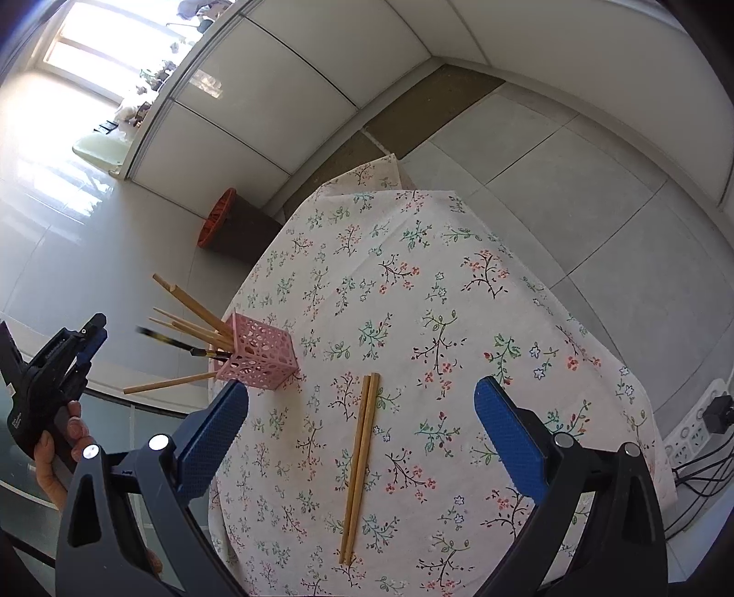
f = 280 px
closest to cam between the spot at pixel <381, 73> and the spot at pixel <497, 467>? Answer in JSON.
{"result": "spot at pixel <497, 467>"}
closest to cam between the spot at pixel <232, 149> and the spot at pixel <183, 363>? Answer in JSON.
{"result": "spot at pixel <183, 363>"}
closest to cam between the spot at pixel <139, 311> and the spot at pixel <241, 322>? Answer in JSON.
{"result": "spot at pixel <241, 322>"}
